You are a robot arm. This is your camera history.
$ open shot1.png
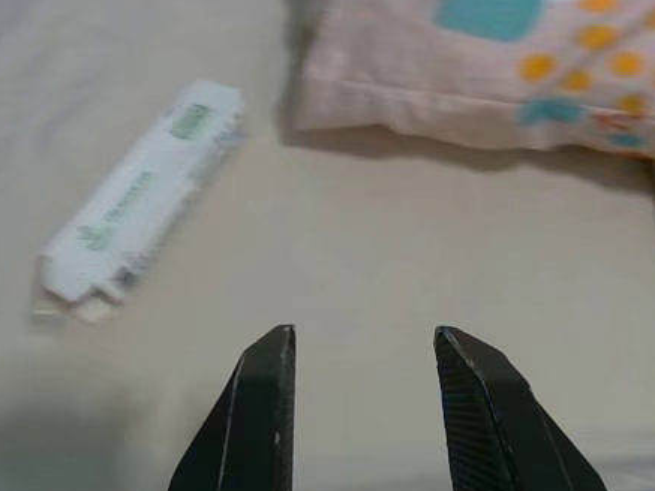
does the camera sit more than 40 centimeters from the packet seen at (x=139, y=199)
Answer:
Nope.
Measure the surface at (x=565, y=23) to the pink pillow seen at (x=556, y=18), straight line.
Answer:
0.5 centimeters.
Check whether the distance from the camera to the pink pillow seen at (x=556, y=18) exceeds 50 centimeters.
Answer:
Nope.
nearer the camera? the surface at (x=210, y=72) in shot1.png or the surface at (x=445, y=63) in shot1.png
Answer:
The surface at (x=445, y=63) in shot1.png.
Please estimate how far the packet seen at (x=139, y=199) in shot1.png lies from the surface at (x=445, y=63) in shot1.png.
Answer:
18.0 centimeters.
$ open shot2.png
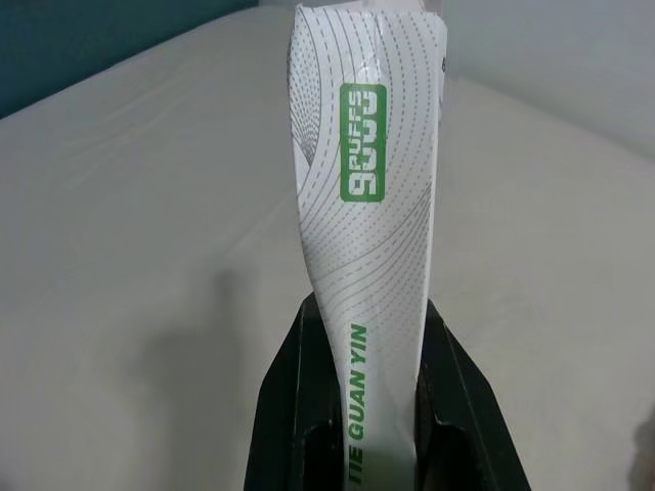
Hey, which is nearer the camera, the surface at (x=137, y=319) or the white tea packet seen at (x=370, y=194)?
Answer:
The white tea packet seen at (x=370, y=194).
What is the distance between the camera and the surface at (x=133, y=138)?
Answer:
58.2 centimeters.
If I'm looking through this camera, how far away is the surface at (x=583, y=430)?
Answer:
34.7 centimeters.
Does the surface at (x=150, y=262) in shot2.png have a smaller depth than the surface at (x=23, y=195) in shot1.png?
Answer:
Nope.
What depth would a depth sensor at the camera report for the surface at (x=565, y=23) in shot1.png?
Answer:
31.5 centimeters.
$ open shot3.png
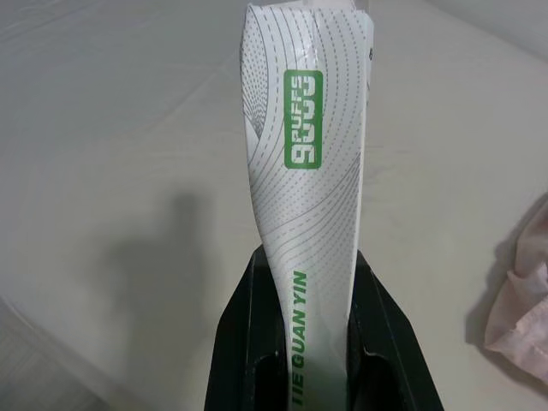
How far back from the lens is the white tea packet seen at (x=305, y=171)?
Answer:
6.4 centimeters.
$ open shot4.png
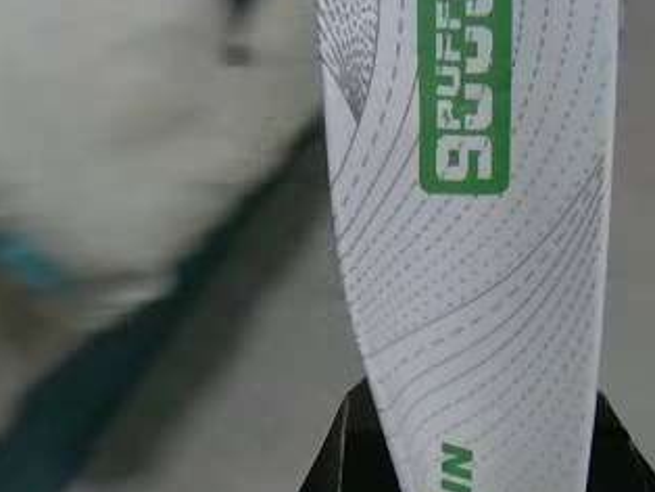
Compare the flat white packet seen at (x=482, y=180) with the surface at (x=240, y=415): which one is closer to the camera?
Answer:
The flat white packet seen at (x=482, y=180).
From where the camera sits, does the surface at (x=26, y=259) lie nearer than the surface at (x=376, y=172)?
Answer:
Nope.
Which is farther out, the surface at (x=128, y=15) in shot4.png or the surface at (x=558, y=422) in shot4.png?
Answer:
The surface at (x=128, y=15) in shot4.png.
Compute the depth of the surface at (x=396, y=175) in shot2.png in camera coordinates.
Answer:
6.2 centimeters.
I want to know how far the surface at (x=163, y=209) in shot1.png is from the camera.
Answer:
32.8 centimeters.
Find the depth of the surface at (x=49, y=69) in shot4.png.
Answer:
52.9 centimeters.
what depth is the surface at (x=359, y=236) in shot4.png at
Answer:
6.7 centimeters.
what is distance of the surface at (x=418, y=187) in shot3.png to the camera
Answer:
42.1 centimeters.
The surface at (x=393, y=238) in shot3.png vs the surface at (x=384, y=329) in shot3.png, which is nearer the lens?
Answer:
The surface at (x=384, y=329) in shot3.png.
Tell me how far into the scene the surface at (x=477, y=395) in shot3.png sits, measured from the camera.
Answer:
29.9 centimeters.
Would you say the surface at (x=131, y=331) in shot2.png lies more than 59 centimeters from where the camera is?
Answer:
Nope.
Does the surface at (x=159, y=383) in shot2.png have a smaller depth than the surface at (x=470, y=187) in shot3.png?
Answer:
Yep.
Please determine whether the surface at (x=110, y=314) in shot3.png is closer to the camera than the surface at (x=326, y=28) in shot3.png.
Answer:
Nope.
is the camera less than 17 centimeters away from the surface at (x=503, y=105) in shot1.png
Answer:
Nope.
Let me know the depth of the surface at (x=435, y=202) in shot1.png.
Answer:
36.8 centimeters.
